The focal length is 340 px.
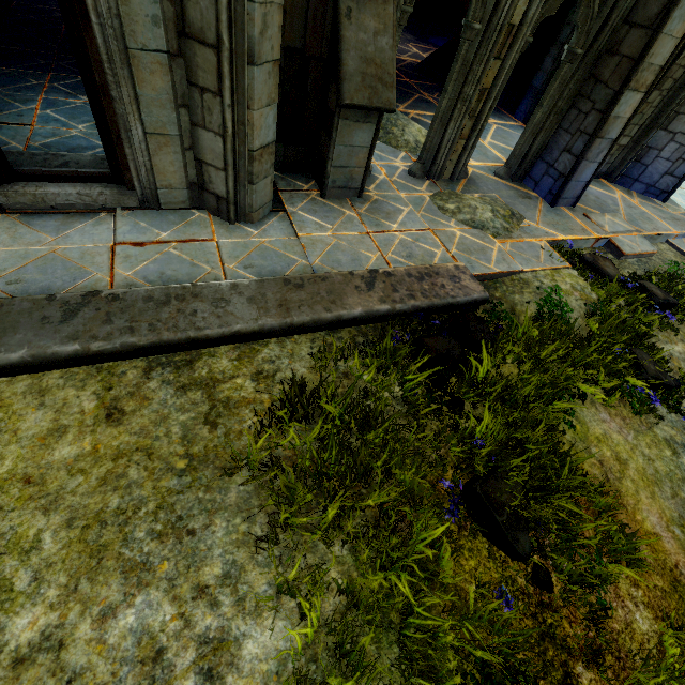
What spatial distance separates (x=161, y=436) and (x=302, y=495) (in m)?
1.32

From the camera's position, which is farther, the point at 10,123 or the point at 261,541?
the point at 10,123

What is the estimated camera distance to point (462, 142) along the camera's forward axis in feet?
20.5

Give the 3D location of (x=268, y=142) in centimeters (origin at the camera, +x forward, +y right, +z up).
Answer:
(412, -89, 240)

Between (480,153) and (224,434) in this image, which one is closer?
(224,434)

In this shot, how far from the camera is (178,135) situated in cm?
384

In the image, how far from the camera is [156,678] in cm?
173

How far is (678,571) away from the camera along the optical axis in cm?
322

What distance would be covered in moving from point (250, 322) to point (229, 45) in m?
2.56

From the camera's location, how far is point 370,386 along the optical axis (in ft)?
10.7

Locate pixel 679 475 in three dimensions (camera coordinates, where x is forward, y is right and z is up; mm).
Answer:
(3947, 3879, -1536)

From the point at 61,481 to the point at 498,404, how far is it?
3.68 meters

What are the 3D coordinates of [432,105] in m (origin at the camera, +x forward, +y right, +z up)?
(9.75, 2.57, 6.75)

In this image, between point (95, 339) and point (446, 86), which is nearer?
point (95, 339)

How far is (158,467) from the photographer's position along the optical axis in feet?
8.32

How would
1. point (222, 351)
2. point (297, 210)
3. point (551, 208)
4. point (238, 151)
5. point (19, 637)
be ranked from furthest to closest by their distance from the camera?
point (551, 208)
point (297, 210)
point (238, 151)
point (222, 351)
point (19, 637)

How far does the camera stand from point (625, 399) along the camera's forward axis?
444 cm

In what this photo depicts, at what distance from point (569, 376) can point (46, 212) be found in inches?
252

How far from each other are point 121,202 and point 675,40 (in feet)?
28.0

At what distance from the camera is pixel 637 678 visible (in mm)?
2295

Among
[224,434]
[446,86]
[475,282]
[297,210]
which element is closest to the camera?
[224,434]

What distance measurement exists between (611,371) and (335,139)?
187 inches

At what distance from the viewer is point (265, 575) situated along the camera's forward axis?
213 centimetres
